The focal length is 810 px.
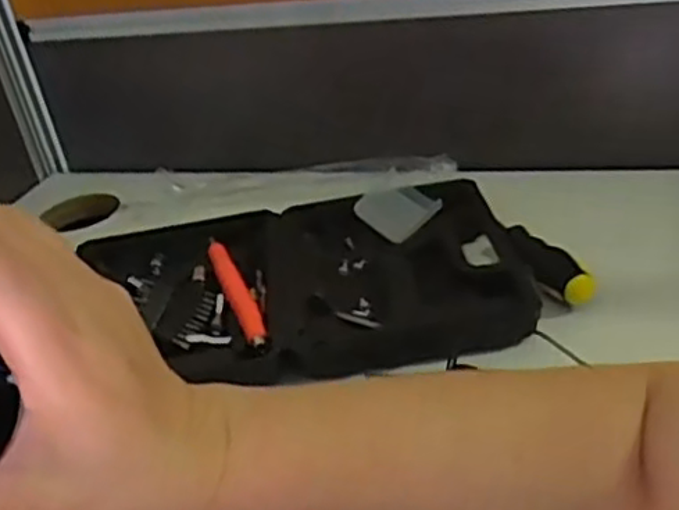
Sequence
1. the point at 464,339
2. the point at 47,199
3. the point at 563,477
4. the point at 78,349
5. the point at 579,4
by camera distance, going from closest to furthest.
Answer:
the point at 78,349 < the point at 563,477 < the point at 464,339 < the point at 579,4 < the point at 47,199

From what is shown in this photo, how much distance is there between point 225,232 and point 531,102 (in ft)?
0.943

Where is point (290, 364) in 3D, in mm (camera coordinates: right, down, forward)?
(-31, 71, 523)

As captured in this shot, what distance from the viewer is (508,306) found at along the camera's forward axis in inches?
21.08

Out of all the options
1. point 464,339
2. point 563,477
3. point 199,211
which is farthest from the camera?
point 199,211

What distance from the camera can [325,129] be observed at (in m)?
0.790

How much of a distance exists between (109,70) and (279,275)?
0.352 meters

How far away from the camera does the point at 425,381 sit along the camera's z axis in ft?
1.124

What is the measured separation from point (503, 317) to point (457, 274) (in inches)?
1.96

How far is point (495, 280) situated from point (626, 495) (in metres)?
0.248

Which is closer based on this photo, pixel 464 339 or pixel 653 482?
pixel 653 482

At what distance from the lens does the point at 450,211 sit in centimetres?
65.6

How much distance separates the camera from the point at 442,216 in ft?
2.133

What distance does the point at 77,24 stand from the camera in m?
0.824

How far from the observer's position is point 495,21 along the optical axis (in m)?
0.692

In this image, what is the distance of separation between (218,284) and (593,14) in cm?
37.3

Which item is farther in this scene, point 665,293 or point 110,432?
point 665,293

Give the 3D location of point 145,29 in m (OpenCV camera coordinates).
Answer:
(-0.186, -0.215, 0.796)

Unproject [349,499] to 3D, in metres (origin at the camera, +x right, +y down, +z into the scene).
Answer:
(0.004, 0.093, 0.305)

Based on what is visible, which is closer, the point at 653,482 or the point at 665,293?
the point at 653,482

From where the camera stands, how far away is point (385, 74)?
72.0 centimetres

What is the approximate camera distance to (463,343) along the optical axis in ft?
1.746

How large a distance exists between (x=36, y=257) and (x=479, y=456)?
180 millimetres
